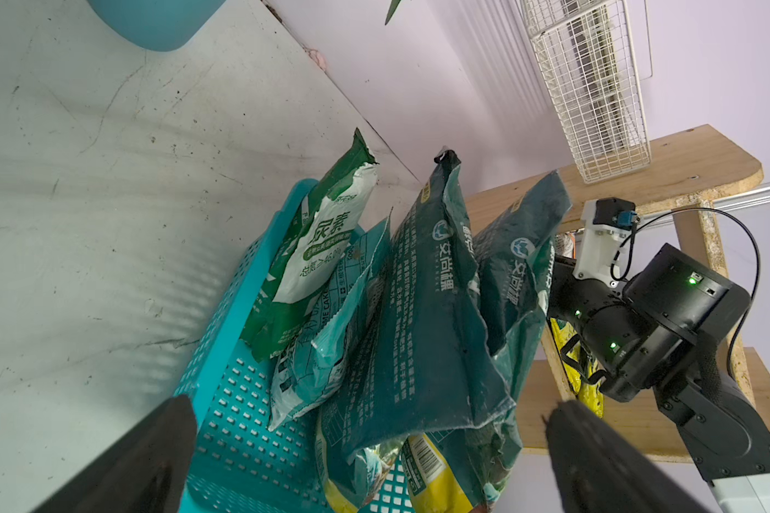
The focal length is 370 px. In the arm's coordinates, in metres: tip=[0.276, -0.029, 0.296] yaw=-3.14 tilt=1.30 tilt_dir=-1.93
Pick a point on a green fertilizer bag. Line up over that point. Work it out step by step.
Green fertilizer bag: pixel (314, 243)
Where the gripper would land: (30, 477)
Gap right in the picture ≈ 0.078 m
Gap up in the picture ≈ 0.141 m
Picture right, in the arm's axes = (cos(yaw), sin(yaw)) = (cos(-3.14), sin(-3.14)) = (-1.000, -0.002)
Picture up, in the arm's axes = (-sin(yaw), cos(yaw)) = (0.002, -1.000)
Move = gap right × picture right + gap up × picture up = 0.078 × (-1.000, -0.002) + 0.141 × (0.002, -1.000) = (-0.078, -0.141) m
New position = tip + move = (0.276, -0.029) + (-0.078, -0.141) = (0.198, -0.170) m
Distance to move = √((-0.078)² + (-0.141)²) = 0.161 m
Lined up before the move (within 0.02 m)? 0.161 ≥ 0.02, so no
